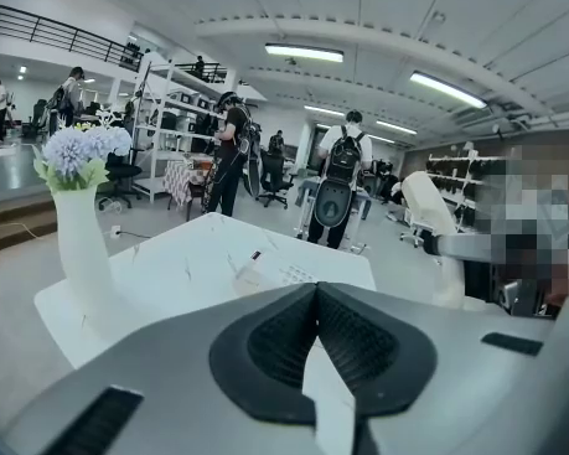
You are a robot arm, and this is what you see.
Query: Which is more close to camera, point (148, 258) or point (275, 56)?
Result: point (148, 258)
Query: So how far away from us is point (319, 29) in this picture?
Result: roughly 4.9 feet
Query: How far is point (461, 159) from where the picture was taken?
Result: roughly 8.2 feet
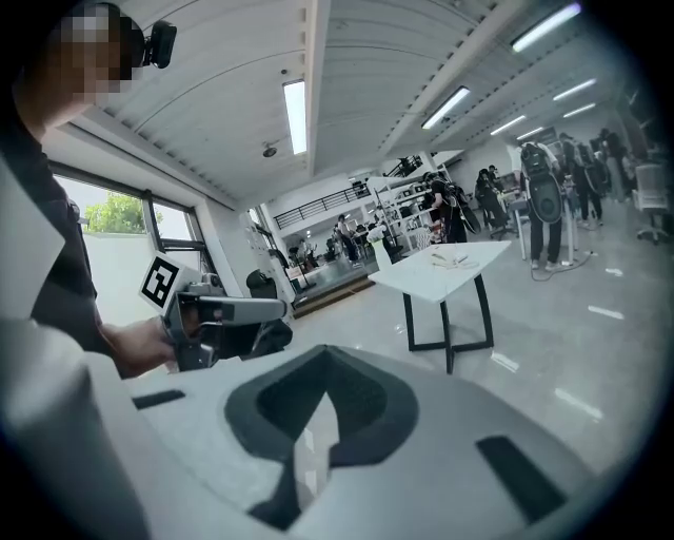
Query: Which is more close to camera, point (455, 336) or point (451, 141)?
Result: point (455, 336)
Query: So how far away from us is point (274, 335) in this picture?
Result: roughly 4.6 feet
Query: How far is point (310, 334) from where the picture was taken?
Result: roughly 7.3 feet
